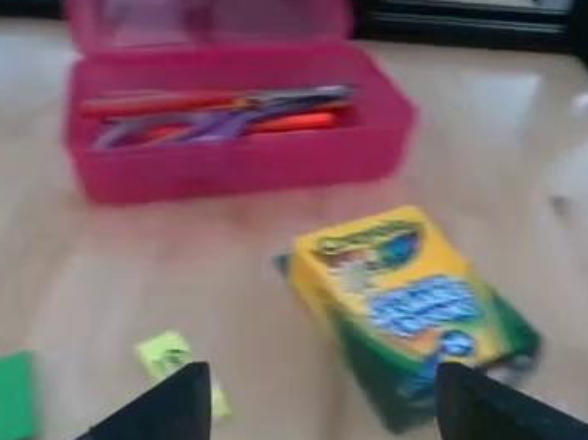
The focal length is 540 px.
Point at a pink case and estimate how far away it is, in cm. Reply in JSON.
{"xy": [166, 39], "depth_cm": 41.5}
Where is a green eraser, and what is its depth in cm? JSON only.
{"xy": [10, 370], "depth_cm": 23.0}
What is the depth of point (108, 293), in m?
0.272
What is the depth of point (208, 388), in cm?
10.6
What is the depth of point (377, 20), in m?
0.517
